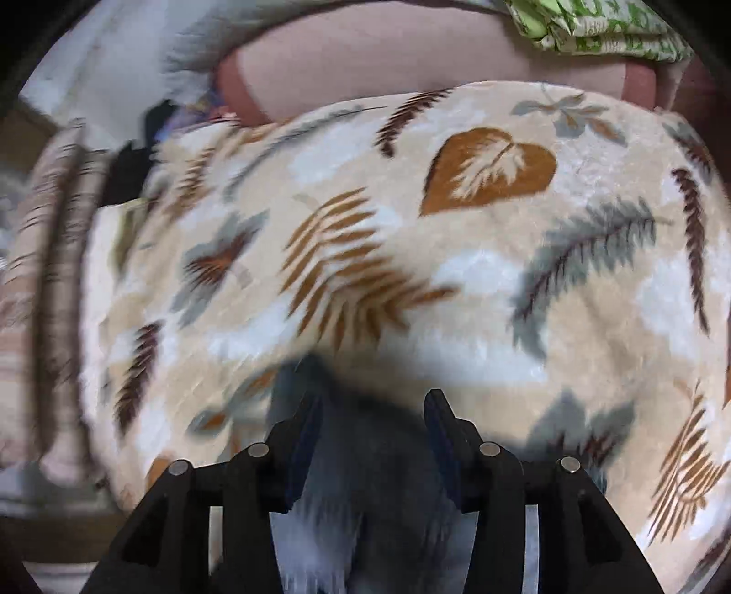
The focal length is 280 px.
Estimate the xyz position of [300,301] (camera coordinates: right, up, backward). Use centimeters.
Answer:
(-6.1, 1.7, -23.8)

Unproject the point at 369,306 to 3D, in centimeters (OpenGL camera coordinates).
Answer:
(-0.1, 1.1, -21.8)

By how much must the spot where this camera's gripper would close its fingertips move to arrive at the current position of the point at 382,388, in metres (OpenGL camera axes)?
(0.007, -0.011, -0.067)

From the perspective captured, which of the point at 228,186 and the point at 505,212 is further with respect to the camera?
the point at 228,186

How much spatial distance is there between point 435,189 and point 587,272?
15.0 centimetres

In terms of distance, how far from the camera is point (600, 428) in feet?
0.449

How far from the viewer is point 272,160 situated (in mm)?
317

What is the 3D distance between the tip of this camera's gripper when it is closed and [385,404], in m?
0.067

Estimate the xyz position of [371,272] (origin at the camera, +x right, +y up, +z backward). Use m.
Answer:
(0.001, 0.040, -0.226)

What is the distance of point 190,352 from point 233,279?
3.71 inches

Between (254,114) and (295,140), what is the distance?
179 millimetres

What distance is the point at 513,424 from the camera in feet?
0.533

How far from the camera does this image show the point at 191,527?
4.7 cm

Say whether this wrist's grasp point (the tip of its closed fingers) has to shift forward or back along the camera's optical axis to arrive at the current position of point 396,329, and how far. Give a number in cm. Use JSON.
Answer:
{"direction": "forward", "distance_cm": 7.7}

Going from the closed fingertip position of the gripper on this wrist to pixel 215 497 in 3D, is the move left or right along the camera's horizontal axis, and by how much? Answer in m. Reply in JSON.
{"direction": "left", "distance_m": 0.047}

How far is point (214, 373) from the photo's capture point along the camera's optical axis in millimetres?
243

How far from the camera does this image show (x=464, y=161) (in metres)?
0.229

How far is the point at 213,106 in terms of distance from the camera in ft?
1.197

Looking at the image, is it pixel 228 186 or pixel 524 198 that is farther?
pixel 228 186

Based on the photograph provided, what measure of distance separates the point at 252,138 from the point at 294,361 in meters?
0.390

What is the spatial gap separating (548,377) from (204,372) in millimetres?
304

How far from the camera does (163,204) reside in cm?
39.1

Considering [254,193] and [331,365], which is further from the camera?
[254,193]

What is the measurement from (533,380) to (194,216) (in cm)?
45.9

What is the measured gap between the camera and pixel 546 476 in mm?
63

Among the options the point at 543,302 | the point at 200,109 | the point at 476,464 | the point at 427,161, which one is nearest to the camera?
the point at 476,464

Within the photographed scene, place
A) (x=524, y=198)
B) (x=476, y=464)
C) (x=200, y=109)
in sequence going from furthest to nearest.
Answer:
1. (x=200, y=109)
2. (x=524, y=198)
3. (x=476, y=464)
